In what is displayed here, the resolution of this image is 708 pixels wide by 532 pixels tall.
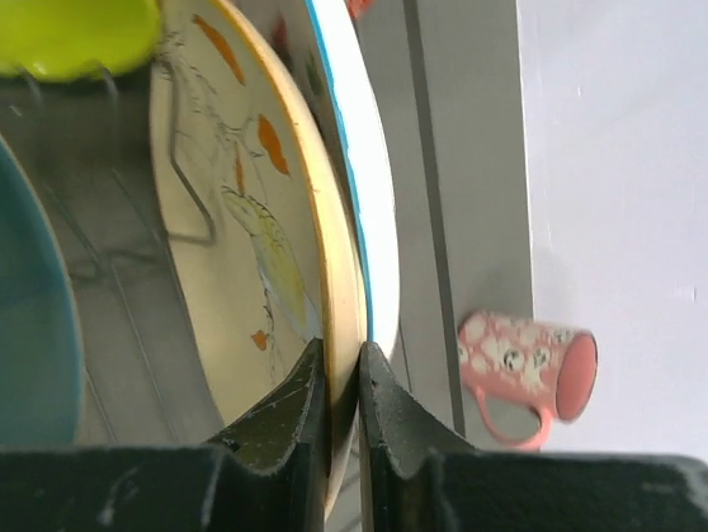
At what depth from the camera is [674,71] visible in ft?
1.450

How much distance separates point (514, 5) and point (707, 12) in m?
0.175

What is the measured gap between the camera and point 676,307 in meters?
0.503

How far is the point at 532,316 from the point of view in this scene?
63.0cm

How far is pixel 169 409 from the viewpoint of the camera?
0.311m

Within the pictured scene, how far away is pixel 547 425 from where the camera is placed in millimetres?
440

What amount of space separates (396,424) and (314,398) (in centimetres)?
2.2

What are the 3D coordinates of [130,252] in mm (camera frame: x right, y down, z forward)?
(-128, -8, 285)

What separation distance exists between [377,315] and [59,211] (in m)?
0.204

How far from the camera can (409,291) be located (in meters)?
0.456

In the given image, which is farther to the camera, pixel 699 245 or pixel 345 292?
pixel 699 245

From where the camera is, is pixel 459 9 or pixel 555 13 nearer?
pixel 459 9

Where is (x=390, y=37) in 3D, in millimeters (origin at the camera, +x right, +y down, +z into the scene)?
(29, -184, 406)

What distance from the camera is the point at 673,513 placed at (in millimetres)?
31

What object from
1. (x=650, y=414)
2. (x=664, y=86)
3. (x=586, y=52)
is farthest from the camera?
(x=650, y=414)

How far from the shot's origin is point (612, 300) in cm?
55.2

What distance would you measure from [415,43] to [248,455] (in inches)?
16.57

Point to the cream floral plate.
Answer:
(244, 216)
